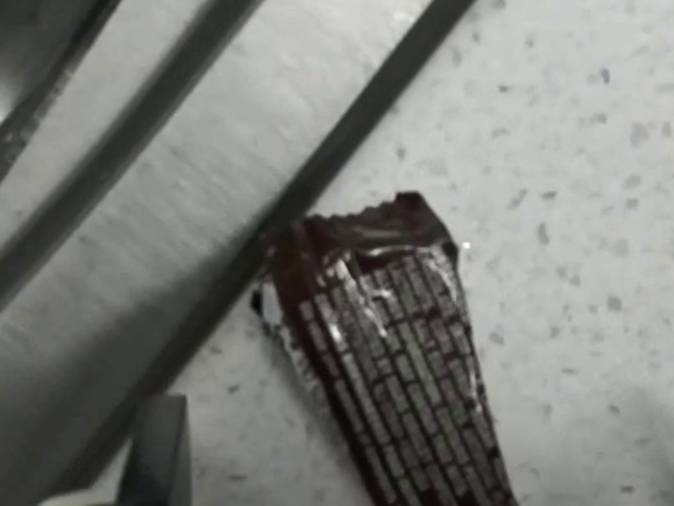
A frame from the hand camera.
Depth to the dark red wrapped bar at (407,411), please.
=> Its depth is about 6.6 in.
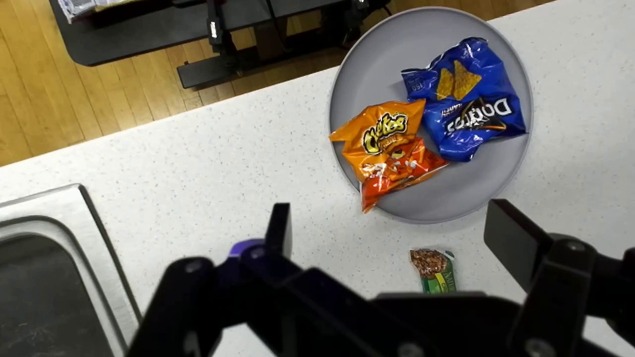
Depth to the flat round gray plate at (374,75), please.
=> Its depth is about 17.7 in.
